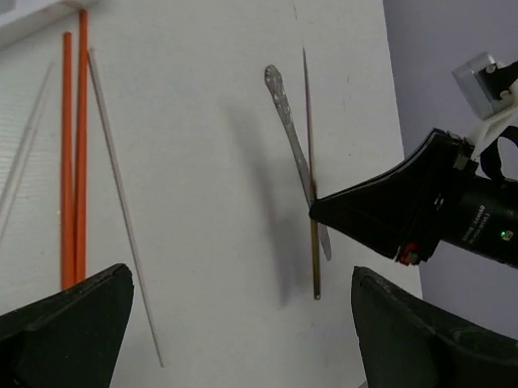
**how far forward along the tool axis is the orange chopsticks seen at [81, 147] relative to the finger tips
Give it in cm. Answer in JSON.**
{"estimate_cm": 12.5}

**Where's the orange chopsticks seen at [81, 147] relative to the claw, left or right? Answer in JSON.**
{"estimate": "left"}

